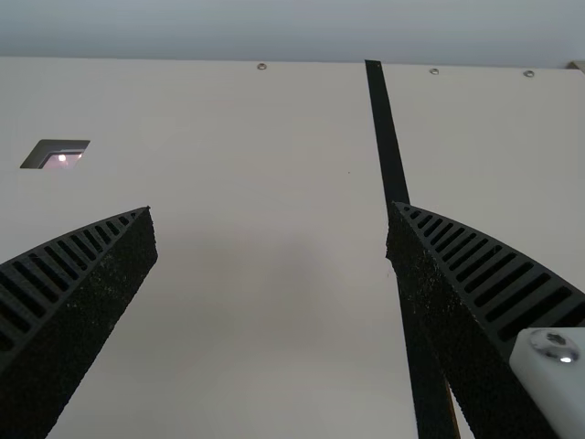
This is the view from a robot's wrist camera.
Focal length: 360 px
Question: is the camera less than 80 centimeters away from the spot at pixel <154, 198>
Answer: yes

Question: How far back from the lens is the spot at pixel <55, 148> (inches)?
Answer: 16.7 inches

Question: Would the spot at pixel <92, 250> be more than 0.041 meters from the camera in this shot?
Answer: yes

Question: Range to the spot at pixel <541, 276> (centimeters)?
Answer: 7.7 centimeters

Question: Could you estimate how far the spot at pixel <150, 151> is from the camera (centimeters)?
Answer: 42.1 centimeters

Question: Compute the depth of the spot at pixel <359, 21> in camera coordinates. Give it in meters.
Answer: 0.543 meters

